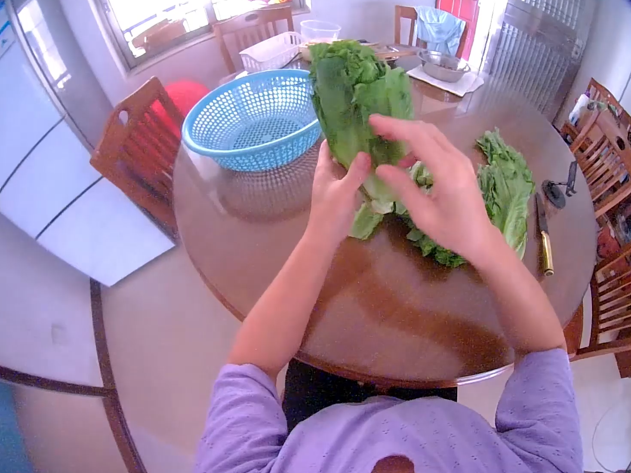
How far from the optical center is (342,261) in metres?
0.426

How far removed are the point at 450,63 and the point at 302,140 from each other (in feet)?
2.332

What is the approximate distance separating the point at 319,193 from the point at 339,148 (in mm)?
58

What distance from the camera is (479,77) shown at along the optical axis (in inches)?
28.23

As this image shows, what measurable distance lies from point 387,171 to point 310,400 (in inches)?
19.77

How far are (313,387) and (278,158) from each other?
0.476m

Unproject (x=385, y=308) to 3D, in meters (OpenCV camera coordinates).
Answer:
(0.116, 0.117, 0.414)

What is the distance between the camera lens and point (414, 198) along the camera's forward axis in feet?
0.687

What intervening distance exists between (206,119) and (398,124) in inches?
19.92

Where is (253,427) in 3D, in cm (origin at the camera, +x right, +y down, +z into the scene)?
(-6.5, 19.9, 21.8)

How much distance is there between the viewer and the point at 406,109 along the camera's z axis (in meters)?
0.257

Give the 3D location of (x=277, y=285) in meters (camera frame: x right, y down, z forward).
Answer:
(-0.047, 0.060, 0.317)

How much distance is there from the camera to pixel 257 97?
59.4 centimetres

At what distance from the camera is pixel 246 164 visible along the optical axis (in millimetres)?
463

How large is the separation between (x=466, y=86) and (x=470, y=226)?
791 millimetres

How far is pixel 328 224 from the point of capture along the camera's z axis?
0.305 m

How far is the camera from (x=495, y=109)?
199.7 cm

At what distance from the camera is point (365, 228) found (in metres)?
0.424
